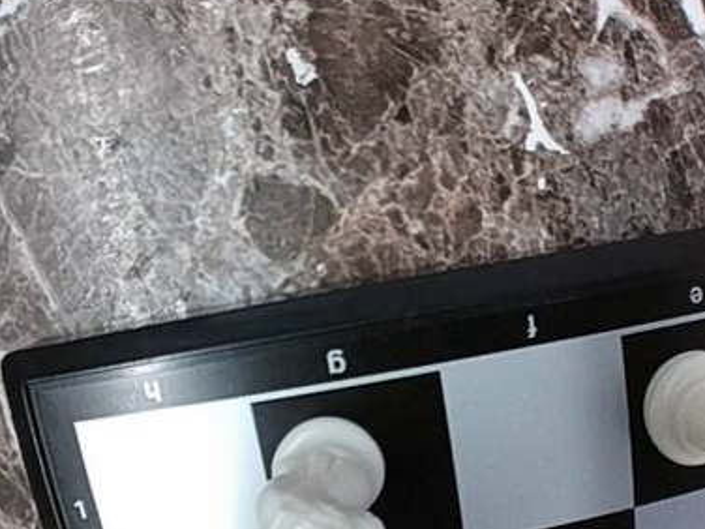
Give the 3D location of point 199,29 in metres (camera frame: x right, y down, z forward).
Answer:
(-0.030, -0.047, 0.119)

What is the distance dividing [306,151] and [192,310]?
0.037 meters

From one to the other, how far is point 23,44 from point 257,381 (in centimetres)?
8.7

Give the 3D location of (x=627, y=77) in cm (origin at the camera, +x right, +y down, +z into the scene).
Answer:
(5.5, -3.8, 11.7)

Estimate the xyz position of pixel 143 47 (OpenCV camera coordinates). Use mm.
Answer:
(-41, -44, 119)

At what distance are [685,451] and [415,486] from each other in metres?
0.046

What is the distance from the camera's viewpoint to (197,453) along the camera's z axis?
0.339 feet

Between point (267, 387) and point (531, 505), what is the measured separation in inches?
1.95

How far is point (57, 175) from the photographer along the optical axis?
12.0 centimetres

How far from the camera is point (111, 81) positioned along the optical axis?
4.69 inches

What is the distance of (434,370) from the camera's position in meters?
0.102

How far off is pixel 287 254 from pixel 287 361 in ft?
0.079

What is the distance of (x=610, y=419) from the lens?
10.1 cm

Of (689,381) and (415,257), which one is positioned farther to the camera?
(415,257)

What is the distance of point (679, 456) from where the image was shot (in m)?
0.095

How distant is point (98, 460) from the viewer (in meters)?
0.104

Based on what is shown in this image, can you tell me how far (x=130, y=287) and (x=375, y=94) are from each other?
6.0 centimetres

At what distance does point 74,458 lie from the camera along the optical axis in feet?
0.341

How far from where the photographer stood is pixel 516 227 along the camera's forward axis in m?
0.118
